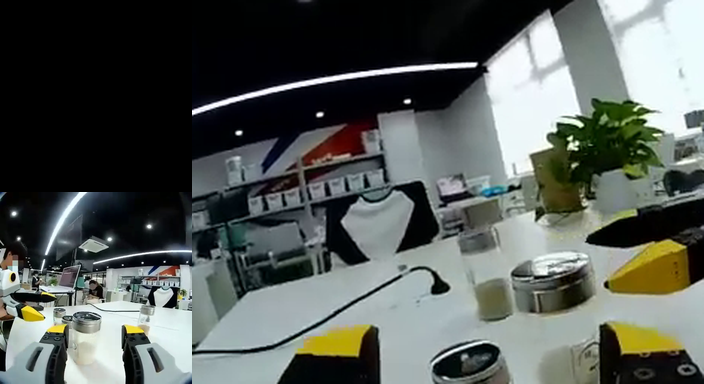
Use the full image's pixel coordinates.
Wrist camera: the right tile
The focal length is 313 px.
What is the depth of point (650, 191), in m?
0.88
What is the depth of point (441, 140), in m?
5.65
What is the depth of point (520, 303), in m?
0.18
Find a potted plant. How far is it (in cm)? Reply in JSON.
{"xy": [605, 146], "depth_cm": 92.9}
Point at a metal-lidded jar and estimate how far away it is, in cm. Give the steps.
Location: (552, 280)
Edges: (512, 289), (592, 278)
Apparent size = sqrt((592 - 512)**2 + (289 - 278)**2) = 81 px
True size ~ 4.9 cm
Distance = focal length * true size / apparent size = 313 * 4.9 / 81 = 18.9 cm
